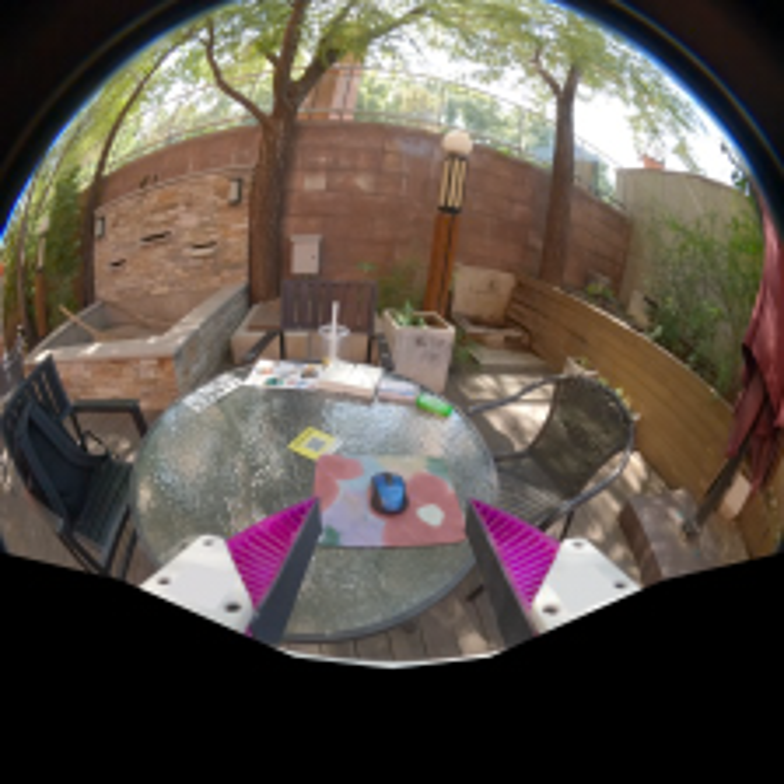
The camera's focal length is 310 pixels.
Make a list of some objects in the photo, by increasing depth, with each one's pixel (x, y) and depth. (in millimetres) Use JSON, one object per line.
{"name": "colorful mouse pad", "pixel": [435, 516], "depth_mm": 489}
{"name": "blue computer mouse", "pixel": [386, 491], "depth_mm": 491}
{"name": "yellow card", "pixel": [313, 442], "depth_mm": 617}
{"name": "green object", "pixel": [425, 400], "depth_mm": 773}
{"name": "open book", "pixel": [344, 376], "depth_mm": 813}
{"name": "open book", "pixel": [267, 372], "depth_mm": 829}
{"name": "clear plastic cup", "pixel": [330, 341], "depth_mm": 861}
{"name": "black metal chair", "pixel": [547, 481], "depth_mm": 1070}
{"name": "black metal chair", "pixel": [306, 306], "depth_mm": 1442}
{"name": "lamp post", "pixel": [456, 148], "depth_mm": 1781}
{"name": "white planter", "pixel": [421, 355], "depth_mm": 2087}

